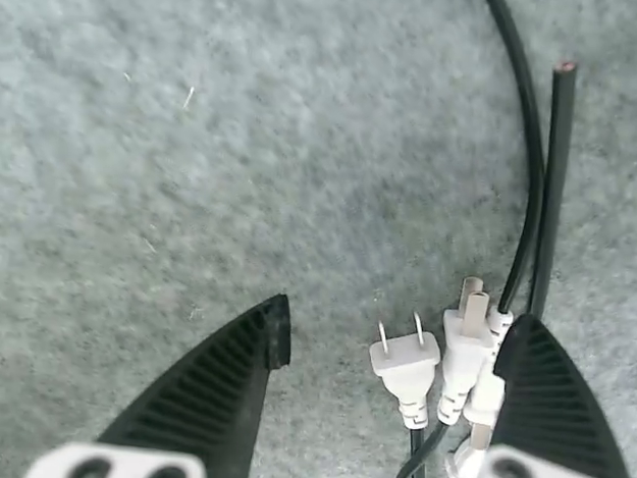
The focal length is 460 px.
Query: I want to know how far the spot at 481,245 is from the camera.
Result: 15.7 cm
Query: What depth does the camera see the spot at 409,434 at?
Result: 19.3 cm
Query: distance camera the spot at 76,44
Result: 12.8 cm
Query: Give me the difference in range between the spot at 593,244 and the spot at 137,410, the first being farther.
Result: 7.3 cm
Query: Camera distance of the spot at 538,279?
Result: 16.0 cm
